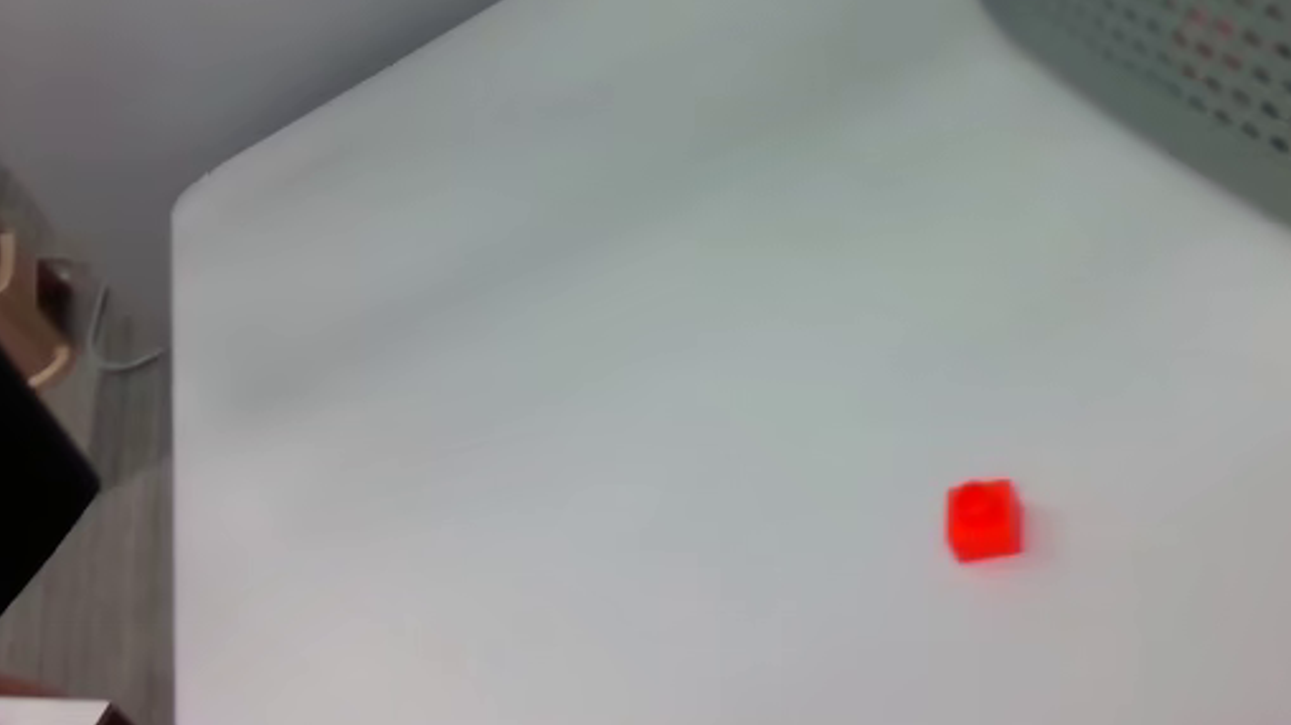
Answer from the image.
Could you tell me whether the small red block near column 985, row 510 would fit into a gap 3 cm wide?
yes

Looking at this photo, what's the depth of the small red block near column 985, row 510? I need it in cm.
36

